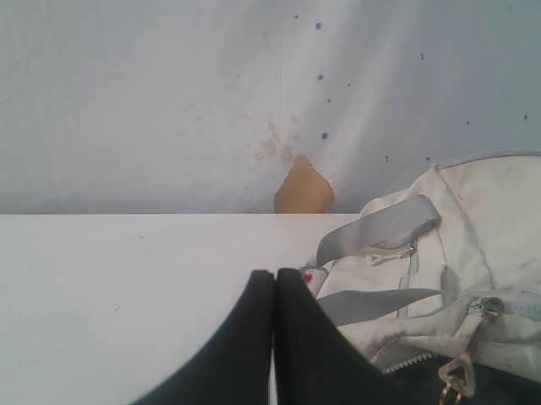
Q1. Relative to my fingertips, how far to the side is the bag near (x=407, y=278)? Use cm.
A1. right: 14.5 centimetres

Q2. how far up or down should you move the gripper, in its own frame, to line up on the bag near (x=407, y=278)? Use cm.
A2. down: 17.9 centimetres

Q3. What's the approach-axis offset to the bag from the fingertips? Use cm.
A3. ~28.1 centimetres

